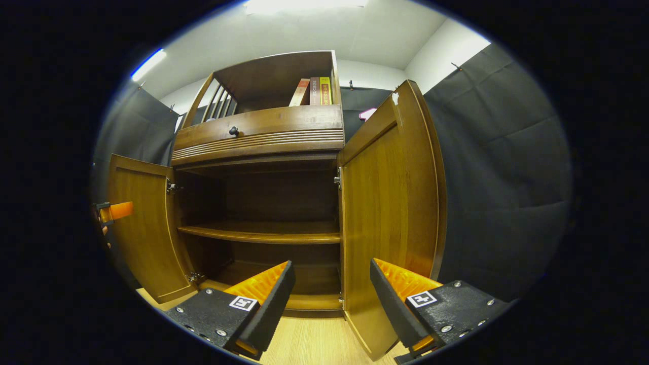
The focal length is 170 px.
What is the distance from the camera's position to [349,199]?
333mm

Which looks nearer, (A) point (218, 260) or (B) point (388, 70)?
(A) point (218, 260)

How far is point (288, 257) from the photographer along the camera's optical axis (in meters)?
0.73

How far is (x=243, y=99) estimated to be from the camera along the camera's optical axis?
0.78 metres

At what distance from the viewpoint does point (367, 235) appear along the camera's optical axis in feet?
0.74

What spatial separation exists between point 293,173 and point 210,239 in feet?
1.77

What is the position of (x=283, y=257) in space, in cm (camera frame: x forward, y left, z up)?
(72.9, 21.8, -40.7)

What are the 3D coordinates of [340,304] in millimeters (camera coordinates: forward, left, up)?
(389, -46, -434)

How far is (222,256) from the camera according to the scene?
0.63 m

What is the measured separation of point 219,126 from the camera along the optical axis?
0.38m

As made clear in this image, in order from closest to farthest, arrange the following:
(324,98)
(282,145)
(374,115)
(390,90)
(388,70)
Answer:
(374,115) → (282,145) → (324,98) → (390,90) → (388,70)

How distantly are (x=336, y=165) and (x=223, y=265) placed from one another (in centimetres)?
76.8

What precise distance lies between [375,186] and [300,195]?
574mm

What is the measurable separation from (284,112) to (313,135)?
0.387 ft

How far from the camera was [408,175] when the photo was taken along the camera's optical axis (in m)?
0.12

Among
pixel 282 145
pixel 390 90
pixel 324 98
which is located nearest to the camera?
pixel 282 145

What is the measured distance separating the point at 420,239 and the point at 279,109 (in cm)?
46.1

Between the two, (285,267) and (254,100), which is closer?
(285,267)

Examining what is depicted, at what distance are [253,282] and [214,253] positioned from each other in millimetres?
716

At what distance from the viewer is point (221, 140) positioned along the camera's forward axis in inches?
14.65

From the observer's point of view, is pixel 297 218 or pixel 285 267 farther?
pixel 297 218

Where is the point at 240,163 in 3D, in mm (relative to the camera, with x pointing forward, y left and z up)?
(392, 234, 71)

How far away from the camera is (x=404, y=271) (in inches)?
3.86
